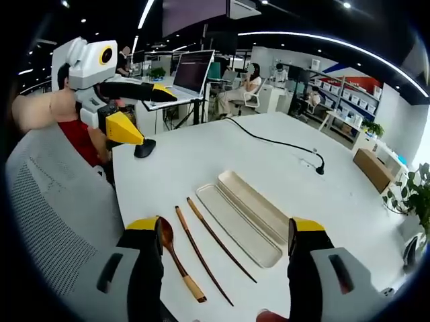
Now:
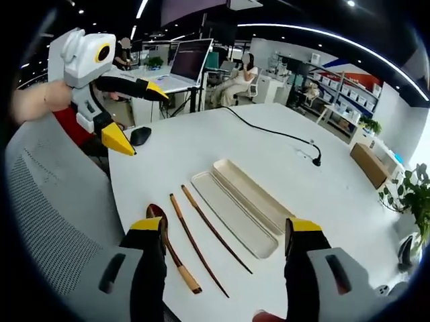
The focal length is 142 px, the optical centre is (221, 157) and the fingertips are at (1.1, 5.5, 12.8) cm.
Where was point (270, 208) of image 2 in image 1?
[274, 219]
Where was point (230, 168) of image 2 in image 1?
[235, 180]
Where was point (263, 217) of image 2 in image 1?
[268, 228]
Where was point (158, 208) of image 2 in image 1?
[164, 221]
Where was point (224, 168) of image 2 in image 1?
[229, 180]
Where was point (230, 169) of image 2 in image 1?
[235, 181]
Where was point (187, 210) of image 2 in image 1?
[192, 222]
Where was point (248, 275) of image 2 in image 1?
[252, 284]
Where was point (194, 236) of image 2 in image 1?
[199, 248]
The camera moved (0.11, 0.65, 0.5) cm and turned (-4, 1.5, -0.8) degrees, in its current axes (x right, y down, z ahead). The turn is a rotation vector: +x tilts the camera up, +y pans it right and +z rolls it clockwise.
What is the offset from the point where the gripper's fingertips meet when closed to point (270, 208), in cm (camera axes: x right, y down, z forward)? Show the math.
Match in image 1: (274, 219)
Lens distortion: too large to triangulate
Estimated depth ≈ 28.4 cm
Right of the camera ≈ 10.6 cm
Down from the camera ≈ 11.2 cm
Offset = (right, down, depth) − fingertips = (10.6, 11.2, 28.4) − (1.1, 5.5, 12.8) = (9.5, 5.7, 15.6) cm
Would closing now pinch that exact spot? no
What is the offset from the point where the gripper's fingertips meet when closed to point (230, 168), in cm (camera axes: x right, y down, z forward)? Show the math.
Match in image 1: (235, 180)
Lens distortion: small
Without the rotation = (235, 180) rotated by (4, -1.5, 0.8) degrees = (231, 170)
Shift in y = 170 − 168 = 2 px, too small to triangulate
Estimated depth ≈ 36.5 cm
Right of the camera ≈ 2.1 cm
Down from the camera ≈ 2.9 cm
Offset = (right, down, depth) − fingertips = (2.1, 2.9, 36.5) − (1.1, 5.5, 12.8) = (1.0, -2.6, 23.7) cm
Would closing now pinch that exact spot? no
